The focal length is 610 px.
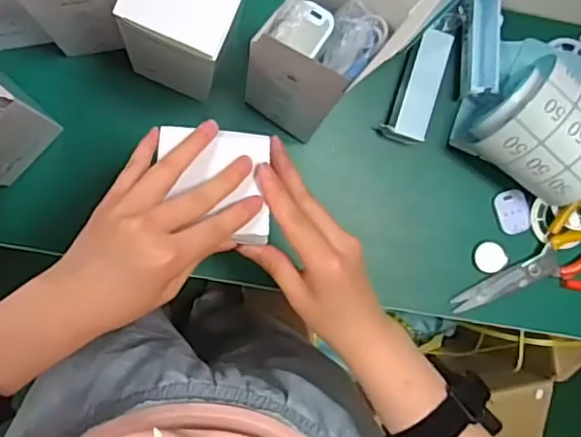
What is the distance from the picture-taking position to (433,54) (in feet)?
1.825

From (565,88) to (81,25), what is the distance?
0.393 m

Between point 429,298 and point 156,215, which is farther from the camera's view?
point 429,298

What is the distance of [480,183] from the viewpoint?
1.929 feet

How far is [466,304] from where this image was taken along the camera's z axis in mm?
587

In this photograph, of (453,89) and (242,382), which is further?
(453,89)

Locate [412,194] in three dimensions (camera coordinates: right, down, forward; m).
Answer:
(0.112, -0.023, 0.579)

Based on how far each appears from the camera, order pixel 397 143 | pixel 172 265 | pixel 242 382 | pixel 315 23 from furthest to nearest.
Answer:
pixel 397 143
pixel 242 382
pixel 315 23
pixel 172 265

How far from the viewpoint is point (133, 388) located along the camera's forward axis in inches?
17.76

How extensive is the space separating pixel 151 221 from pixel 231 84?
25.4 cm

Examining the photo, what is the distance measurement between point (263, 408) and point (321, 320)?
0.280 feet

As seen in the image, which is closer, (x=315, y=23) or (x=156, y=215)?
(x=156, y=215)

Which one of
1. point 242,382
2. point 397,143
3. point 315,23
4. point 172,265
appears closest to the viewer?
point 172,265

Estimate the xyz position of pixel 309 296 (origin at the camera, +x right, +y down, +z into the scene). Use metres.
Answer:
(0.011, 0.050, 0.397)

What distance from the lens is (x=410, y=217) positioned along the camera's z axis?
1.900 ft

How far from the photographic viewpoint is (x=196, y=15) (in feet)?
1.259

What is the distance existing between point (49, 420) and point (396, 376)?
0.251m

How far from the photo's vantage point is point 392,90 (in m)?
0.572

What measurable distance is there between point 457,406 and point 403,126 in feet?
0.825

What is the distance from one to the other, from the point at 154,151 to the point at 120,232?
7.3cm

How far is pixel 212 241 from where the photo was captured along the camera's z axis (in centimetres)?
35.8

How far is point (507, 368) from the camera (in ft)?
3.142

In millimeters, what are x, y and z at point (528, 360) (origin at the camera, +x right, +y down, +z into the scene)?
(352, 211, 943)
